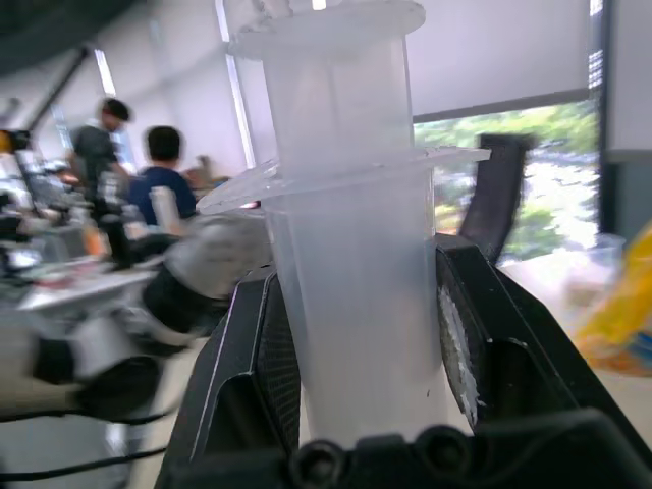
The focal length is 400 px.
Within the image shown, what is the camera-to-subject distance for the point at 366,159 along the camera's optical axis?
0.074m

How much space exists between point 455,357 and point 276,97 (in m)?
0.059

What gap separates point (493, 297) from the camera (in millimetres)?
67

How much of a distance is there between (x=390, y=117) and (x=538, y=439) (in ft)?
0.185

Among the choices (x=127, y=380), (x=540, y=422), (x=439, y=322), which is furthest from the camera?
(x=127, y=380)

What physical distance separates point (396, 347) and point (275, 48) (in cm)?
6.2

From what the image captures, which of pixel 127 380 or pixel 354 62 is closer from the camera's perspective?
pixel 354 62

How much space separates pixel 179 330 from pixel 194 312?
0.020 metres

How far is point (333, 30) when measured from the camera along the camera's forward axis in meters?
0.069

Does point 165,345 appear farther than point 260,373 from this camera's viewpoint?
Yes

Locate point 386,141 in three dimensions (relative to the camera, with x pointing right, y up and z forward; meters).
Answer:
(0.012, 0.019, 0.075)

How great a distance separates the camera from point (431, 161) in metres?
0.074

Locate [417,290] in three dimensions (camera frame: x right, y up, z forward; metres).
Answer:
(0.019, -0.009, 0.081)

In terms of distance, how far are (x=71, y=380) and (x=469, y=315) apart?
0.316 m

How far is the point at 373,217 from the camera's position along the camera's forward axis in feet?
0.243

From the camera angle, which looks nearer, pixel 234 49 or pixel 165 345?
pixel 234 49

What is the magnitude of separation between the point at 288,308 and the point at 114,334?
26.6 centimetres

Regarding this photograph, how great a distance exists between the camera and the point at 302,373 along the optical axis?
0.087 metres

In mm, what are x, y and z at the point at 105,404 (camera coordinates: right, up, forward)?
(-161, -120, 298)

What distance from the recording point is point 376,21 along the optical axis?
0.229 ft

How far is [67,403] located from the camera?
0.292 metres

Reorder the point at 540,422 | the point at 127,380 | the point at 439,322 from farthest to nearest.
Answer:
the point at 127,380 → the point at 439,322 → the point at 540,422

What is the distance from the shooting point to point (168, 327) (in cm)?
30.3
